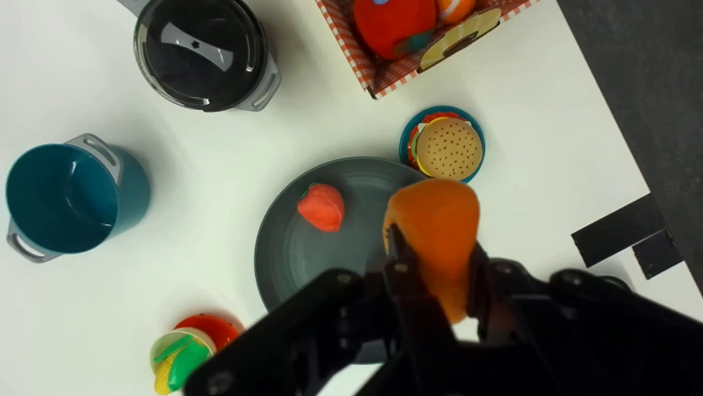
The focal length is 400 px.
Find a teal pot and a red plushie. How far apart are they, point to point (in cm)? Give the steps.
Teal pot: at (77, 188), depth ≈ 47.4 cm
Red plushie: at (321, 205), depth ≈ 43.9 cm
Difference across the image ≈ 29.0 cm
Depth difference = 47.4 - 43.9 = 3.5 cm
Distance = sqrt(difference across the image^2 + depth difference^2) = sqrt(29.0^2 + 3.5^2) = 29.2 cm
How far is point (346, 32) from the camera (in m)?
0.385
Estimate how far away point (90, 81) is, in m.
0.463
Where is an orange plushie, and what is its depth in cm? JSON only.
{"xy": [433, 207], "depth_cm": 15.5}
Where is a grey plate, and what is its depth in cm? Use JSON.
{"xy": [299, 251], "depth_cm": 49.3}
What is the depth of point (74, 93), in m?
0.465
